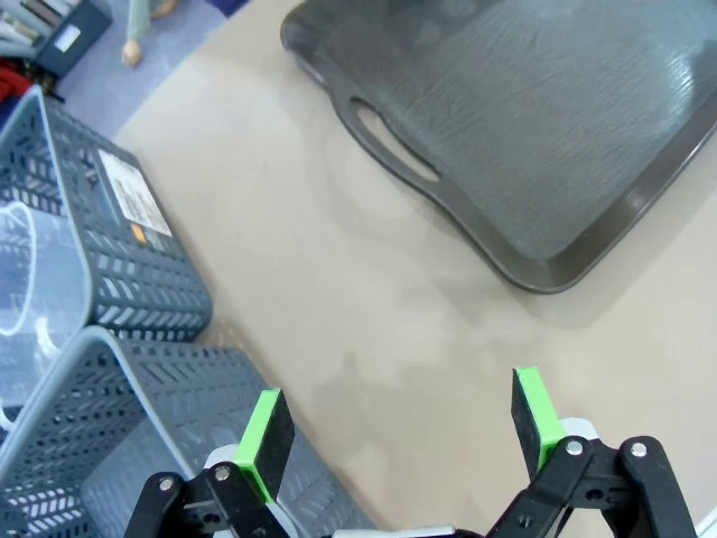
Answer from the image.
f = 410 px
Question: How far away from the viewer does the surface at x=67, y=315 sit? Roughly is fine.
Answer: approximately 9 in

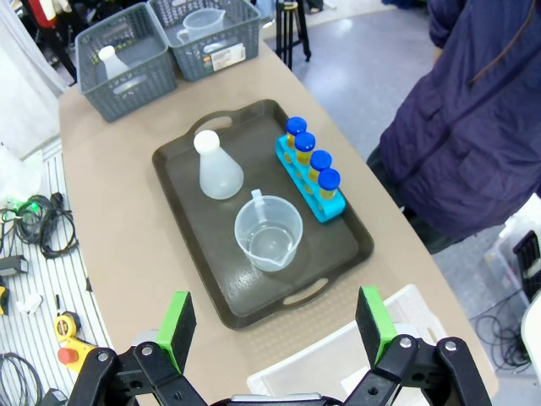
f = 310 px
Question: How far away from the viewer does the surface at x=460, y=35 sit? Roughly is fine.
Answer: approximately 15 in

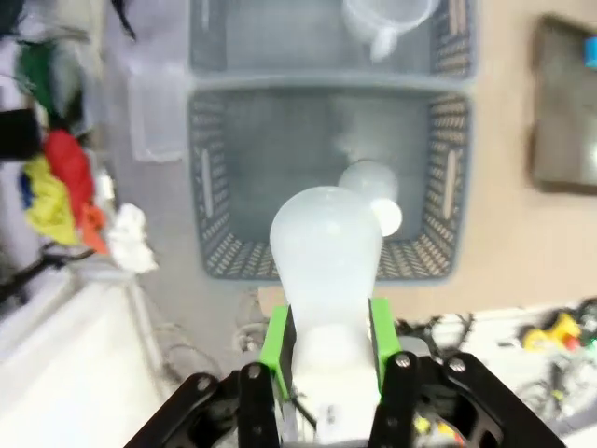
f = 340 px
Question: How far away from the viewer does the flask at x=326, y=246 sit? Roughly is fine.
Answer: approximately 8 in

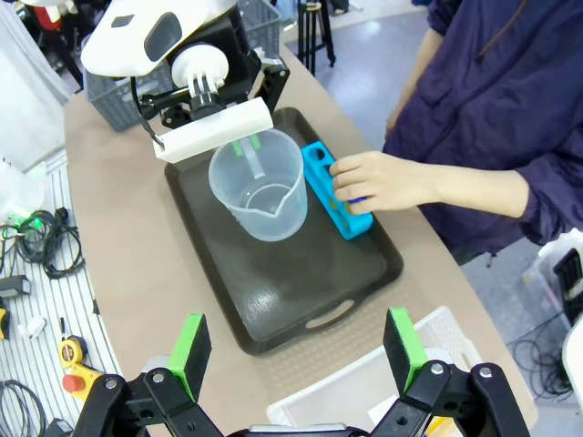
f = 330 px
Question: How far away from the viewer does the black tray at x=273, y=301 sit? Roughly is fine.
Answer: approximately 20 in

